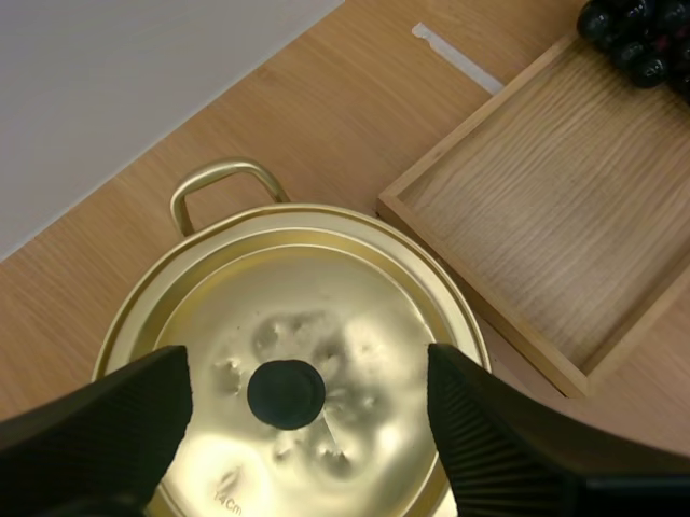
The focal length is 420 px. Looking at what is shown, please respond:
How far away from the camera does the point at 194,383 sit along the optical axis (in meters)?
0.18

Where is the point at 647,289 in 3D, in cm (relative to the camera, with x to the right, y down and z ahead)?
(17.5, 1.9, 24.7)

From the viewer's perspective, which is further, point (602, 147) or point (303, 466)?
point (602, 147)

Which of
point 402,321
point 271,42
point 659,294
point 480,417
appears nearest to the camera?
point 480,417

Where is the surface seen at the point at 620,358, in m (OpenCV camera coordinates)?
(0.143, 0.054, 0.222)

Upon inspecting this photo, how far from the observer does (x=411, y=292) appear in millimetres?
191

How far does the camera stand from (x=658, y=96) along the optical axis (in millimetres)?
285

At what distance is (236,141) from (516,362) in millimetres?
236

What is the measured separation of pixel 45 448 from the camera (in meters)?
0.07

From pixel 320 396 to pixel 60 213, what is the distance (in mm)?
239

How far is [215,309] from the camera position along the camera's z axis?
0.609 feet

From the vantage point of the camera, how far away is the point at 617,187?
0.875 feet

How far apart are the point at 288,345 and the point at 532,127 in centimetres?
22.0

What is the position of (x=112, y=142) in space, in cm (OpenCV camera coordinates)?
(-17.4, -8.3, 30.1)

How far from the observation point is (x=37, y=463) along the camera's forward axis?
2.51 inches

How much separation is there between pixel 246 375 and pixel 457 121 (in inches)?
8.78

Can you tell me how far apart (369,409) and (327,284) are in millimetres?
57

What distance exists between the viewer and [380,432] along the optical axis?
169 millimetres

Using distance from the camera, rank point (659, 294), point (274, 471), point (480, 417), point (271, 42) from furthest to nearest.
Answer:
point (271, 42)
point (659, 294)
point (274, 471)
point (480, 417)

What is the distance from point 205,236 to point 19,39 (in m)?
0.29

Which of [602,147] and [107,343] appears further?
[602,147]

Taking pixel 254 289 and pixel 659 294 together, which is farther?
pixel 659 294

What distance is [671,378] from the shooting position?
23.9 cm
